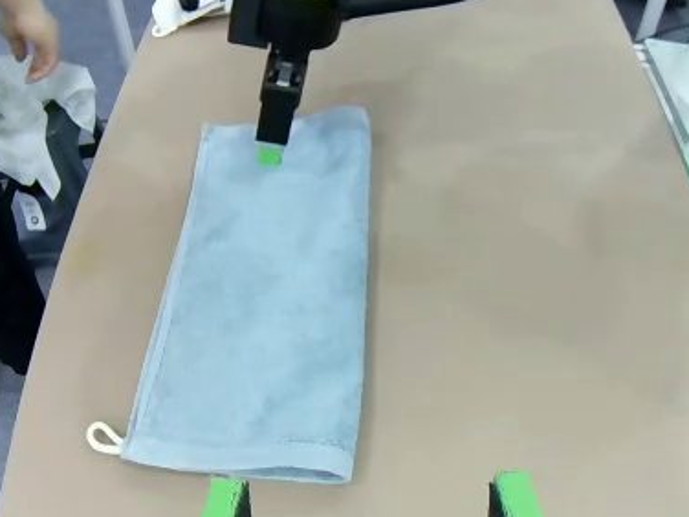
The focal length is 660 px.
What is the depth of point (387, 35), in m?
0.718
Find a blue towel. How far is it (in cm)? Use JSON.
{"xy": [251, 382], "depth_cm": 49.5}
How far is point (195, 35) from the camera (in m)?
0.723
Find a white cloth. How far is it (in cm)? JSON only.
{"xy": [8, 103], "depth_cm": 126.1}
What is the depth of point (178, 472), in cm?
46.0
